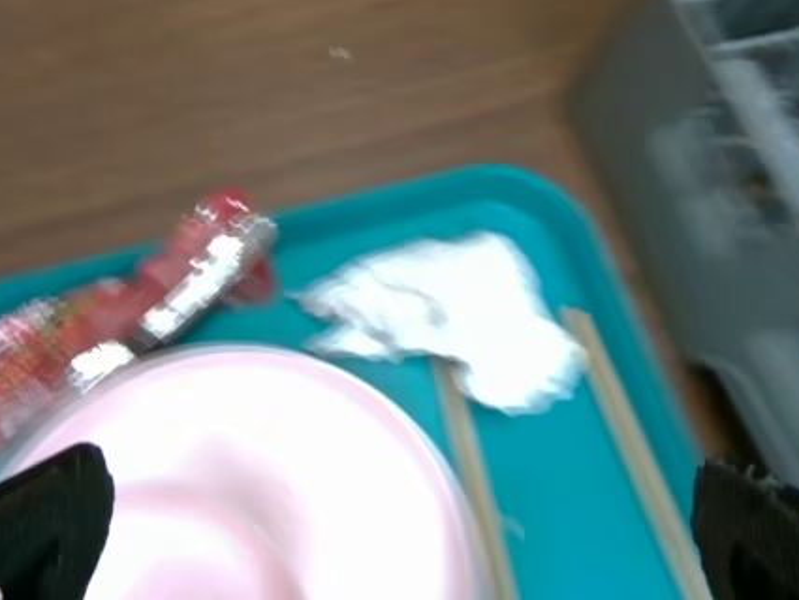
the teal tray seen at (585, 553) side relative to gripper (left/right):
Right
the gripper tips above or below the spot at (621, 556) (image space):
Above
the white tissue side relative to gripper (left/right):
Right
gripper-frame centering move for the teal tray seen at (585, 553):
Right 7.7cm and down 15.1cm
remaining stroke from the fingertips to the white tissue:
15.1cm
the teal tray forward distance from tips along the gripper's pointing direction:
10.6cm
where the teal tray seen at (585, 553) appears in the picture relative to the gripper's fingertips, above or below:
Below
